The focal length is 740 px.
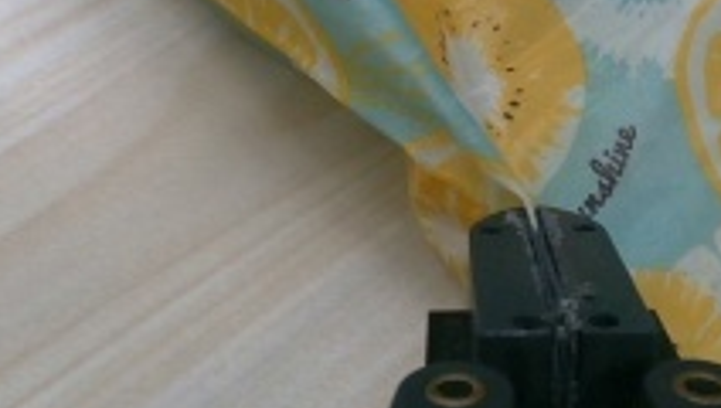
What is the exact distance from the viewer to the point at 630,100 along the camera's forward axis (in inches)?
5.42

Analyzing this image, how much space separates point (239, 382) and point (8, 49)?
89 millimetres

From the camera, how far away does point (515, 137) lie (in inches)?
5.17

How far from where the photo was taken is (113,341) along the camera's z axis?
0.426 feet

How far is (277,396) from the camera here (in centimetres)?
12.3

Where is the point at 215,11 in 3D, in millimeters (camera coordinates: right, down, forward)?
(-31, -42, 168)

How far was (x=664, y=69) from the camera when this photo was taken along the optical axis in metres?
0.143

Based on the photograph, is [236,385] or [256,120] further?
[256,120]

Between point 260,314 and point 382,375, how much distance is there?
0.024 m

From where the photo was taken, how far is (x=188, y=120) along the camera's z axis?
0.498ft

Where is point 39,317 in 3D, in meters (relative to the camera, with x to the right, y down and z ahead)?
(-0.053, 0.019, 0.133)

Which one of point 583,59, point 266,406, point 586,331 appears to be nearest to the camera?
point 586,331

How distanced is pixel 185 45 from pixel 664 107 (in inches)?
3.91

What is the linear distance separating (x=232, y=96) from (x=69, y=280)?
4.7cm

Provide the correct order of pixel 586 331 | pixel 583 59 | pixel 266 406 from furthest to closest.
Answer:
pixel 583 59, pixel 266 406, pixel 586 331

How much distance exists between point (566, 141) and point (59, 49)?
106 millimetres

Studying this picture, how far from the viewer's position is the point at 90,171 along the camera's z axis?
0.147m

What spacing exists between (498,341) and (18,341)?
0.294ft

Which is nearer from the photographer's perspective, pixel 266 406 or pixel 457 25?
pixel 266 406

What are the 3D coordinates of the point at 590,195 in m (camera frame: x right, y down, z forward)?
(0.040, -0.002, 0.124)

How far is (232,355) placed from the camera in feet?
0.416

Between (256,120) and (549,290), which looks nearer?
(549,290)

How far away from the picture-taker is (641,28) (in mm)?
149
